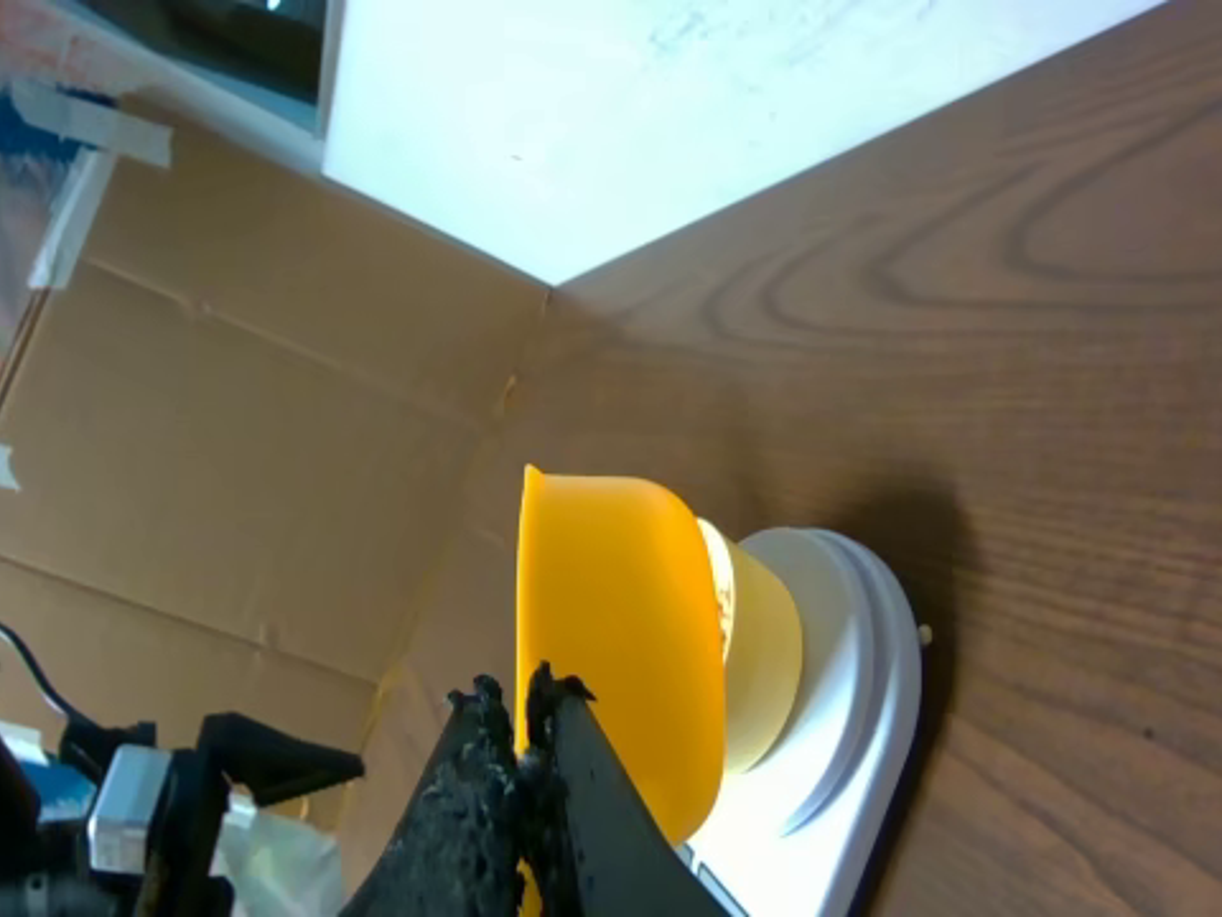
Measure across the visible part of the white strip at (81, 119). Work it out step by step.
Real span ~ 19.1 cm
Opposite edges: (12, 96), (168, 150)
Span in pixels = sqrt((168 - 12)**2 + (150 - 96)**2) = 165 px
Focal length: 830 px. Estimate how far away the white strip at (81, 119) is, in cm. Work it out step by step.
Depth = focal length * real span / span in pixels = 830 * 19.1 / 165 = 96.1 cm
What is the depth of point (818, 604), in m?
0.343
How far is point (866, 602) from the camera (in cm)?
33.2
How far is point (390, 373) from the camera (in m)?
1.110
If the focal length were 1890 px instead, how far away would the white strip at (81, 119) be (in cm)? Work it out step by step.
Depth = focal length * real span / span in pixels = 1890 * 19.1 / 165 = 218.8 cm
